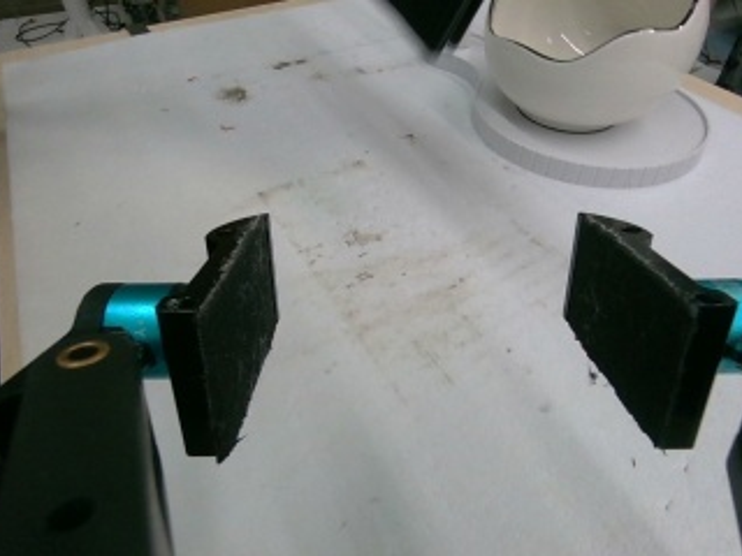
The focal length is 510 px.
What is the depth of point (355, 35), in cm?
49.8
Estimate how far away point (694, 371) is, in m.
0.080
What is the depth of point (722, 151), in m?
0.352
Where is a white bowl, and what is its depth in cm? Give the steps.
Pixel: (590, 59)
Endpoints: (488, 66), (689, 66)
Size in the image = 689 - 488 = 201 px
Physical size ≈ 12.0 cm
Distance = focal length * physical size / size in the image = 510 * 12.0 / 201 = 30.4 cm
